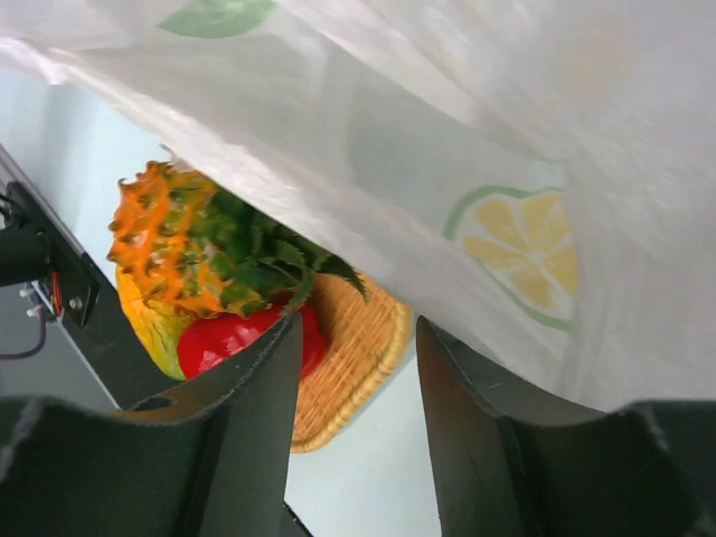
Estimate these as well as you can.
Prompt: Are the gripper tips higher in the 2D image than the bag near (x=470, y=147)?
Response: no

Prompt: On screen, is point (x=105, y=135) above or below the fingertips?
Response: above

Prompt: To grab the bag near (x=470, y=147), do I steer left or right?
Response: right

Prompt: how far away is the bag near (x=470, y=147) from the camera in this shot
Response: 23.5 cm

